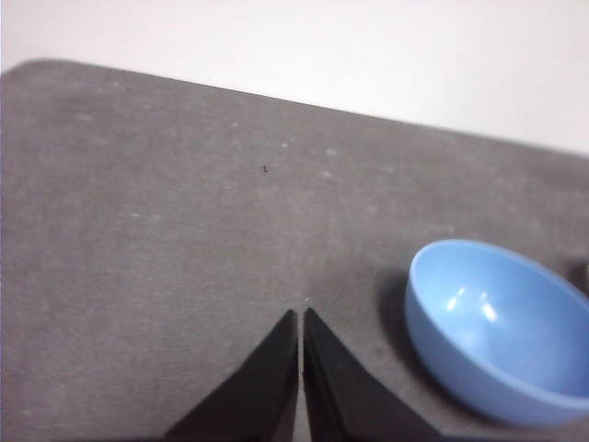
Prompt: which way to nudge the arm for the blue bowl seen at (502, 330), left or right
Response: right

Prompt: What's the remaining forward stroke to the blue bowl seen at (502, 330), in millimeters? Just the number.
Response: 159

